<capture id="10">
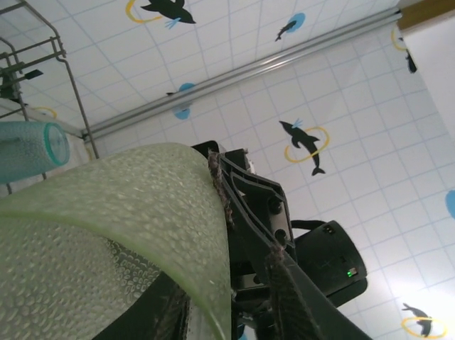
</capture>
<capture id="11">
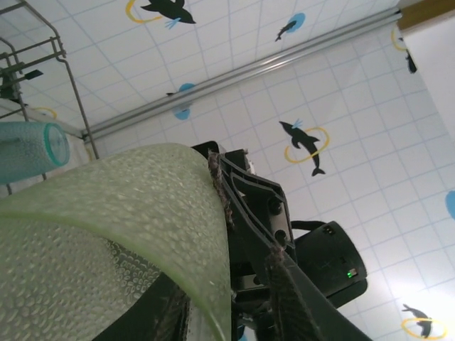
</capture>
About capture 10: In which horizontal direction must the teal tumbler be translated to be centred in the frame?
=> Right.
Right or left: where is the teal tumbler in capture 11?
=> Left.
